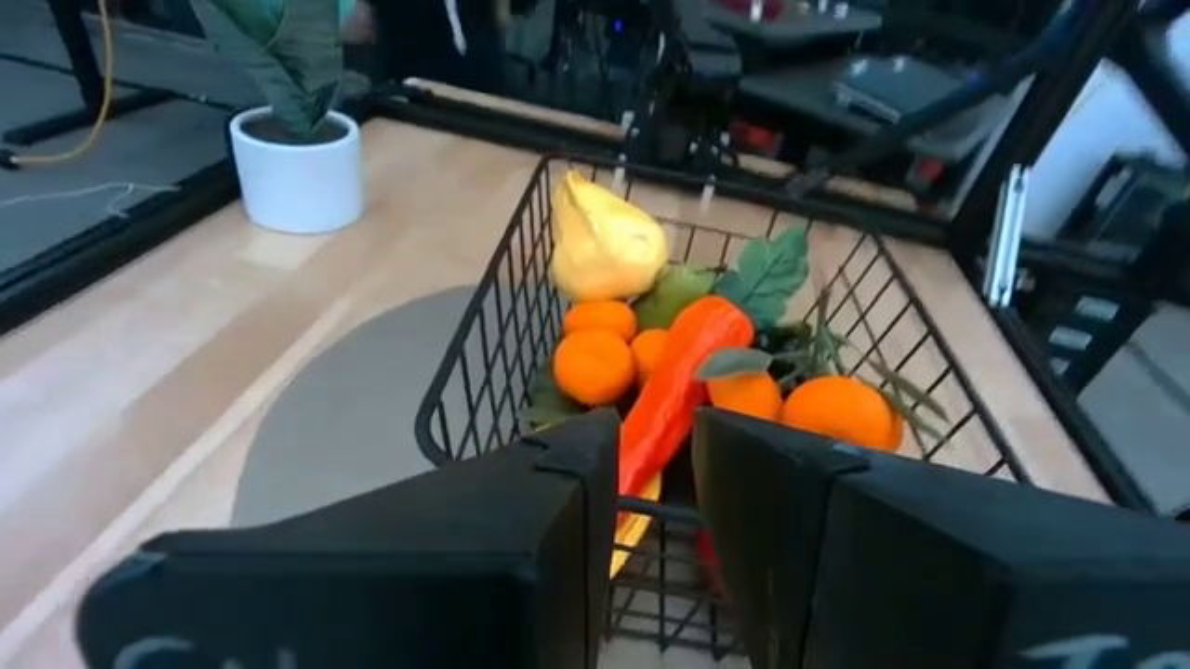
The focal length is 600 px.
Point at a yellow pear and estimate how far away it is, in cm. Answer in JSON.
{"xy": [599, 242], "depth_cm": 35.9}
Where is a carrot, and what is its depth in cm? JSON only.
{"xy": [679, 363], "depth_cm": 29.5}
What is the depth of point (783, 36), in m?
0.989
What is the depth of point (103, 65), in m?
2.856
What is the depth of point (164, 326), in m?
0.382
